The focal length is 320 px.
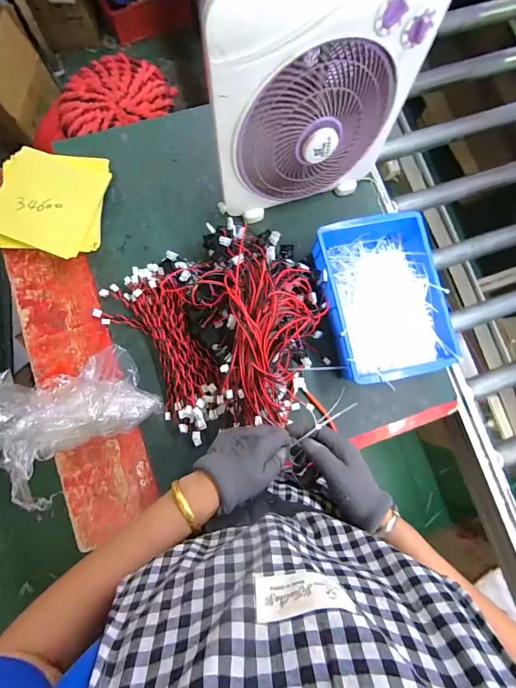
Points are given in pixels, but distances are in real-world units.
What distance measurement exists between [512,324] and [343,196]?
1.092 meters

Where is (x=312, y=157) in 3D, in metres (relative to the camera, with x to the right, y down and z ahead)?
(0.090, -0.305, 0.533)

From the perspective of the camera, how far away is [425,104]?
1556 mm

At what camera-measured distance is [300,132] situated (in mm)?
504

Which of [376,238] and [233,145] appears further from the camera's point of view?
[376,238]

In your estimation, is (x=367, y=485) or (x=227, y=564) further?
(x=367, y=485)

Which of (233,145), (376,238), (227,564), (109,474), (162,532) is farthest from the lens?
(376,238)

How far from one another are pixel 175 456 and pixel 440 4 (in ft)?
2.544

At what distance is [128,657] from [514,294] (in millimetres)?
949

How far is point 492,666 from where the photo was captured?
20.0 centimetres

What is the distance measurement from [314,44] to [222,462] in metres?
0.528

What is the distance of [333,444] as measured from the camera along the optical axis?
0.412 meters

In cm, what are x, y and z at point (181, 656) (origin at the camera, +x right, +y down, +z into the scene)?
(-4.8, 19.3, 20.1)

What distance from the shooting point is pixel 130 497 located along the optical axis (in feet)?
1.973

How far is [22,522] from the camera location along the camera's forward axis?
4.124 feet

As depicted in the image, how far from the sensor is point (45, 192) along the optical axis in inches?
25.33

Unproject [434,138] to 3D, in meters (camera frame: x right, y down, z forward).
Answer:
(0.432, -0.501, 0.793)

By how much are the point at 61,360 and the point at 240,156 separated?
0.492 meters

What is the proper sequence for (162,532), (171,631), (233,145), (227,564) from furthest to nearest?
(233,145)
(162,532)
(227,564)
(171,631)

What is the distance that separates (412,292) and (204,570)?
565 mm

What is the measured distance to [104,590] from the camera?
1.014 ft

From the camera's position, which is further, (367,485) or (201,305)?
(201,305)

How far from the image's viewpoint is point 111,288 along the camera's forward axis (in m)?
0.637
